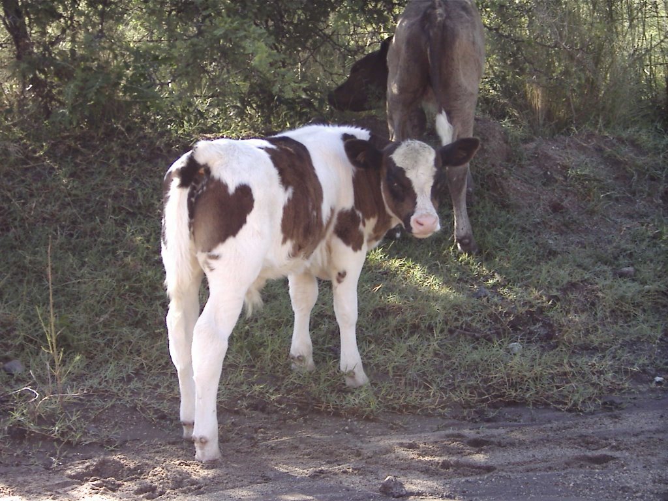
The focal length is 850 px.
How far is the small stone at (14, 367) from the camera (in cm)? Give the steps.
Endpoints: (2, 367), (24, 367)
Physical size ≈ 15.1 cm
Size in the image = 24 - 2 = 22 px
Distance = focal length * physical size / size in the image = 850 * 15.1 / 22 = 583.4 cm
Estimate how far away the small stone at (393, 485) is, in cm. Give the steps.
Endpoints: (379, 490), (406, 490)
Physical size ≈ 13.4 cm
Size in the image = 406 - 379 = 27 px
Distance = focal length * physical size / size in the image = 850 * 13.4 / 27 = 421.9 cm
